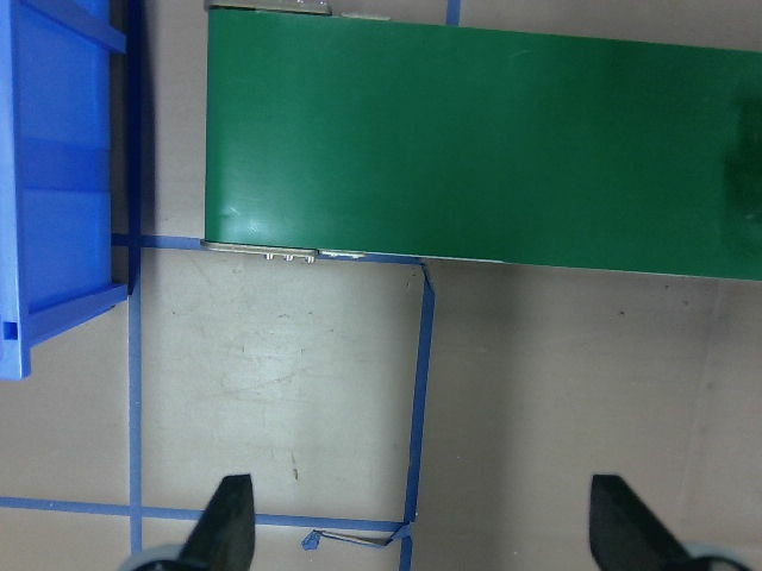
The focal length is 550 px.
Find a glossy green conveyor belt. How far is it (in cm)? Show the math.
Position in the image: (363, 136)
Opposite edges: (477, 259), (493, 31)
Apparent size = √((493 - 477)² + (259 - 31)²) = 229 px
True size ≈ 14.9 cm
Depth = focal length · true size / apparent size = 550 · 14.9 / 229 = 35.8 cm
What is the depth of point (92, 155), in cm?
40.4
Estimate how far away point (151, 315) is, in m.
0.457
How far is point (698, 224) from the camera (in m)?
0.379
